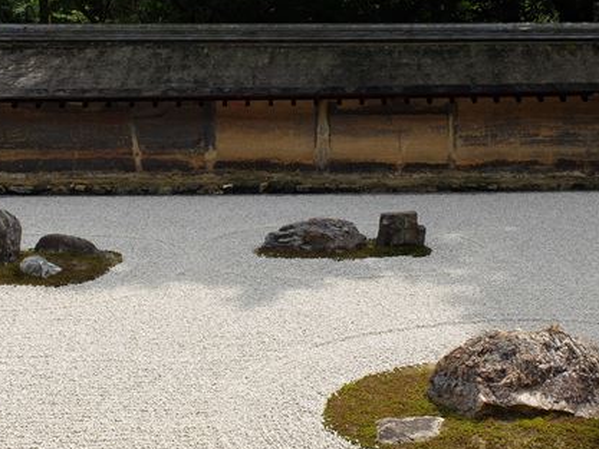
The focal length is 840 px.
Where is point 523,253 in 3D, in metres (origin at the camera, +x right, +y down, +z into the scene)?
(3.26, 0.42, 12.18)

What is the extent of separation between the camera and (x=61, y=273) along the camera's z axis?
11475mm

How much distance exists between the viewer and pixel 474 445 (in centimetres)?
612

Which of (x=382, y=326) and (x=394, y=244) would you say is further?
(x=394, y=244)

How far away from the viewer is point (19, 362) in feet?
27.2

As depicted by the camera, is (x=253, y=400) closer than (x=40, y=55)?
Yes

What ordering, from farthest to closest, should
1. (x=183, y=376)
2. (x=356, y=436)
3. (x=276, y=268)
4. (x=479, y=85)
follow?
1. (x=479, y=85)
2. (x=276, y=268)
3. (x=183, y=376)
4. (x=356, y=436)

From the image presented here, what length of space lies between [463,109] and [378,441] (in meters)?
12.9

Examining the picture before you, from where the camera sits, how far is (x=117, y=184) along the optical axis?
18.4 m

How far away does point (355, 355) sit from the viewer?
825 centimetres

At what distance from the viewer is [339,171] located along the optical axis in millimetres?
18425

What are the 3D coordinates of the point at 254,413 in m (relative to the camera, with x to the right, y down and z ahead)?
(-0.37, 1.56, 6.95)

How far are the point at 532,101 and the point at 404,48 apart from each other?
10.1 feet

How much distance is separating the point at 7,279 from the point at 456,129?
10.4m

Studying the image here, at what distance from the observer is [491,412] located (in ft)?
21.2

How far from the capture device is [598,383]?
659cm

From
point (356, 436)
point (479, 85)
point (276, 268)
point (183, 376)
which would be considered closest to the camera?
point (356, 436)

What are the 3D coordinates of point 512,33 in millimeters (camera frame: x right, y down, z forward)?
(4796, -4309, 18922)

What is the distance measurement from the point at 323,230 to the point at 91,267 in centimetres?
339

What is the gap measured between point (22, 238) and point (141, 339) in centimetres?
568

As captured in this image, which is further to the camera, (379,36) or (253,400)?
(379,36)

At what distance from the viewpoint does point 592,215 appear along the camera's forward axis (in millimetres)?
14937

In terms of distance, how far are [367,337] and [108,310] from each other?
317 cm
